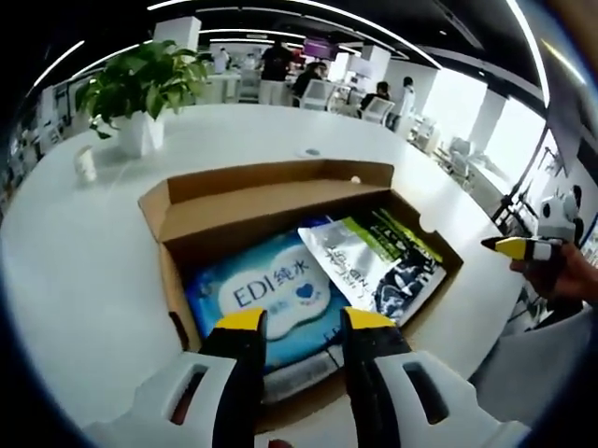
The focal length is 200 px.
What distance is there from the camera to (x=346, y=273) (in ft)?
0.54

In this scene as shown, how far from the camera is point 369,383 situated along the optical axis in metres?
0.05

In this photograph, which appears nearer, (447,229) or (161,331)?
(161,331)

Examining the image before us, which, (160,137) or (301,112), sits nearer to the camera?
(160,137)

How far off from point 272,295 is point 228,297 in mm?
40

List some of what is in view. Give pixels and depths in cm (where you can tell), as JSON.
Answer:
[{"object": "open cardboard shoe box", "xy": [266, 205], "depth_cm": 20.2}, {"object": "small white cup", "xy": [86, 163]}, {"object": "small round fitting", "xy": [311, 152], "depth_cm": 51.3}, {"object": "potted plant", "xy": [140, 89]}, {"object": "silver-green pouch", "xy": [374, 266], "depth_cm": 17.9}]

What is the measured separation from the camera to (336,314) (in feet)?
0.51

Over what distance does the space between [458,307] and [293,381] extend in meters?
0.29

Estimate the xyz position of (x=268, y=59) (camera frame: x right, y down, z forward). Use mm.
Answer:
(-496, -2190, 1937)

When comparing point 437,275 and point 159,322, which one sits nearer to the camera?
point 159,322

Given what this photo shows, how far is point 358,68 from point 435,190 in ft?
12.62

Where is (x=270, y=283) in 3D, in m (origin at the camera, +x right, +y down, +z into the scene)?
(-0.032, 0.054, 0.170)

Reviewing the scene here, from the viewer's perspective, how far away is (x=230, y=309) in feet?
0.50

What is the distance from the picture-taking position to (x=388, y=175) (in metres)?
0.28

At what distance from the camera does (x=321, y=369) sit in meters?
0.14

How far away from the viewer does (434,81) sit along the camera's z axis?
11.795 ft

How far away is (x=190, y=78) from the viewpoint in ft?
1.09

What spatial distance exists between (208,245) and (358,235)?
0.15 metres
